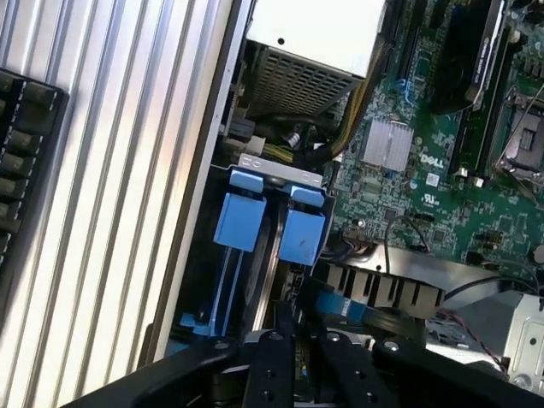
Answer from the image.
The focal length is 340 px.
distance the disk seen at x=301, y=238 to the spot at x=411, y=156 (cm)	21
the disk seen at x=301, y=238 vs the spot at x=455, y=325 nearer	disk seen at x=301, y=238
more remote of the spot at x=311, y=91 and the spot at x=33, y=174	spot at x=33, y=174
